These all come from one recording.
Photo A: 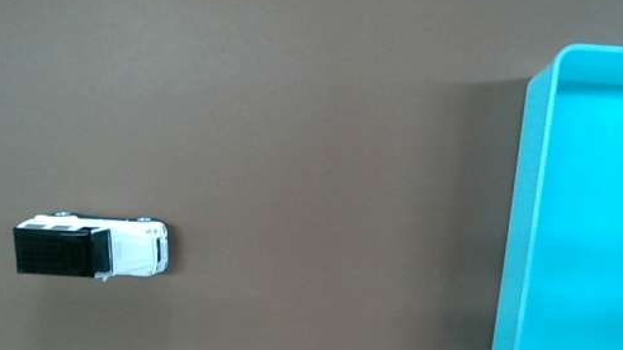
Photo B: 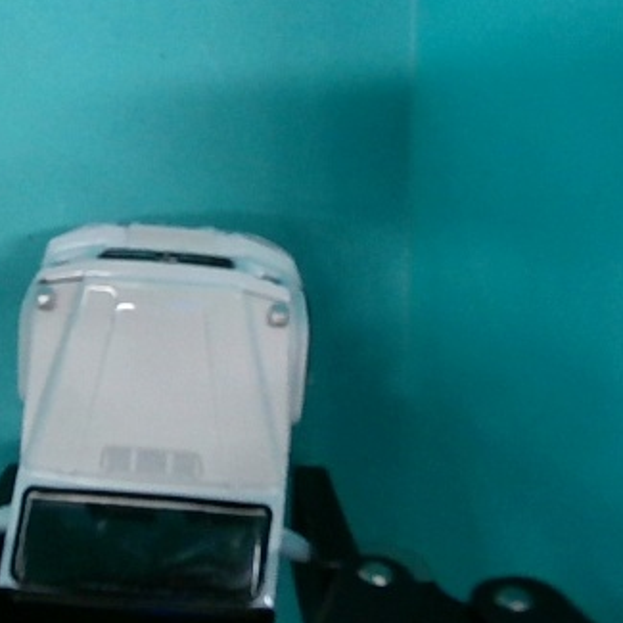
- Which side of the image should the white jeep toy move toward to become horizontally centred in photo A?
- Right
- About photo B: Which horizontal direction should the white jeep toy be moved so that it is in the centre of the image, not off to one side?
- Right
